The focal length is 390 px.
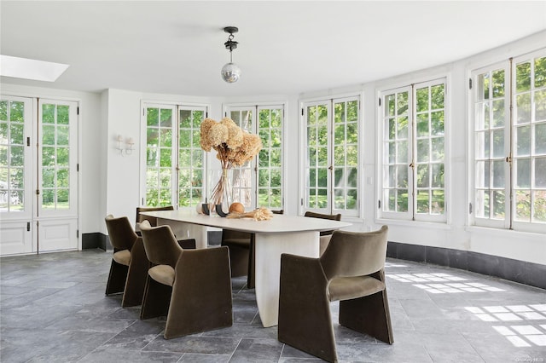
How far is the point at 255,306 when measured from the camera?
3.53 meters

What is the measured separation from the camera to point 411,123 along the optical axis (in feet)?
18.1

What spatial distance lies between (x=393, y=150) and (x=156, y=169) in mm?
3956

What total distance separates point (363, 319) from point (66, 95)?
19.6 ft

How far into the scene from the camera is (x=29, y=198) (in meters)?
6.15

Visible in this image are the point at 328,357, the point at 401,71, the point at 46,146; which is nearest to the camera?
the point at 328,357

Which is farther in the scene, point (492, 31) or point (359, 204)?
point (359, 204)

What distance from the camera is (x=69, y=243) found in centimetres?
652

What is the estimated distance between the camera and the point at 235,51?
453 centimetres

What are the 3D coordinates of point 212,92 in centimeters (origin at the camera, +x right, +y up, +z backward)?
(-103, 152, -668)

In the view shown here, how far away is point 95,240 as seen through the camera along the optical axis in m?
6.72

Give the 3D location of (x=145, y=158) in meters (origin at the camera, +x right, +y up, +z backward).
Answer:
(-2.18, 0.39, -6.70)

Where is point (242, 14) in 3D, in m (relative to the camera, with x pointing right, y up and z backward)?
(-0.27, 1.49, -3.49)

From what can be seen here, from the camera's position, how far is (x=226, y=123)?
3.63 meters

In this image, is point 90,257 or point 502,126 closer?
point 502,126

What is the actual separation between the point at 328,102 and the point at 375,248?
172 inches

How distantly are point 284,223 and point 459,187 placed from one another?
288 cm

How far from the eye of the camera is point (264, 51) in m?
4.53

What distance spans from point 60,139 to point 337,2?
17.1 feet

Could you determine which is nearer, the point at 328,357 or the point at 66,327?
the point at 328,357

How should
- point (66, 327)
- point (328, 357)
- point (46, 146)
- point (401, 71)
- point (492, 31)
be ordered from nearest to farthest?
point (328, 357)
point (66, 327)
point (492, 31)
point (401, 71)
point (46, 146)

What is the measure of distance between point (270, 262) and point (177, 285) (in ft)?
2.25

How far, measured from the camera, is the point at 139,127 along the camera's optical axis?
6633mm
